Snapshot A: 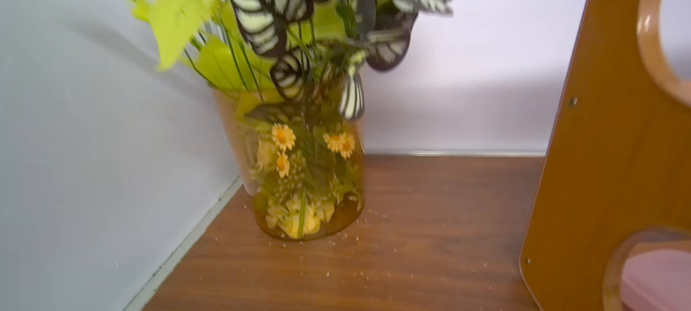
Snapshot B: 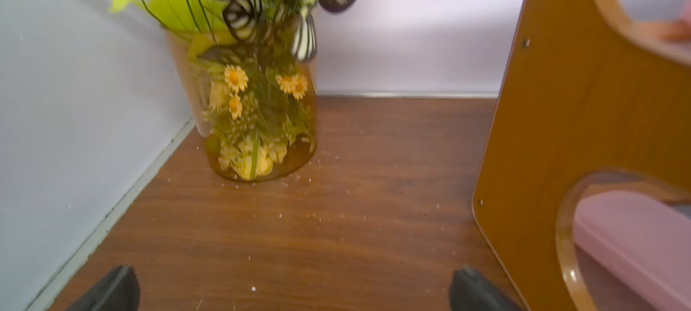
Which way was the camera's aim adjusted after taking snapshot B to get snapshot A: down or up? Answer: Up
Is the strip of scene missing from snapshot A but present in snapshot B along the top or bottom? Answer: Bottom
